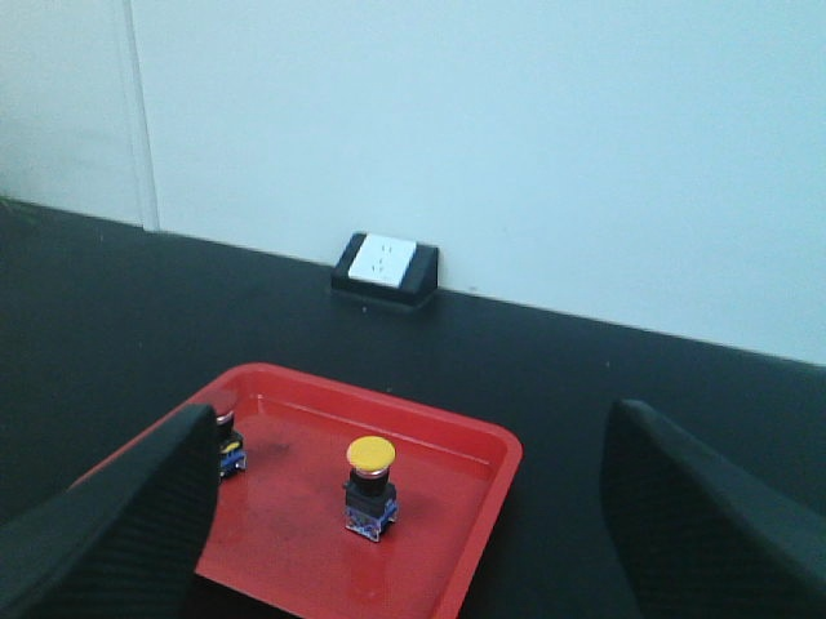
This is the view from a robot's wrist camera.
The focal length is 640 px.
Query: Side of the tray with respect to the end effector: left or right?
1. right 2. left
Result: 2. left
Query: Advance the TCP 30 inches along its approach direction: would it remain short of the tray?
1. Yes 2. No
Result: 2. No
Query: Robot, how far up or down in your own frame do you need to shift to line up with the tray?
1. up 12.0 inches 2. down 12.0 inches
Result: 2. down 12.0 inches
